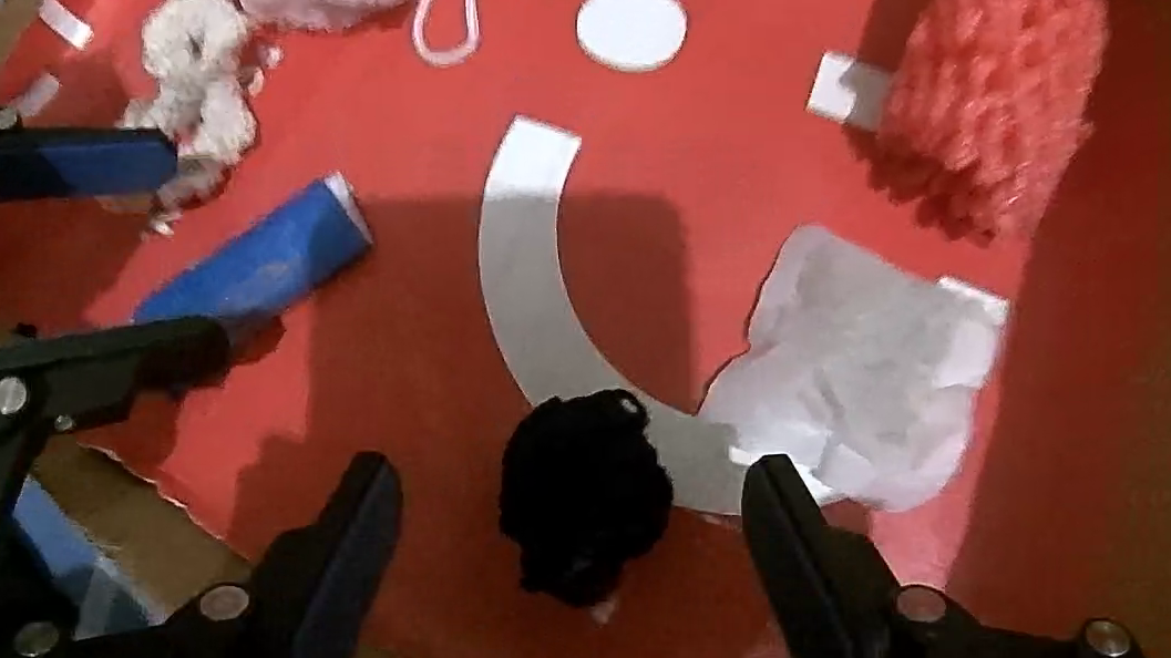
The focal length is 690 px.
Of the red fuzzy toy or the black pompom, which would a right-moving sweep hit last? The red fuzzy toy.
From the camera's viewpoint, would 'go left of the red fuzzy toy' be a good hint for finding the black pompom? Yes.
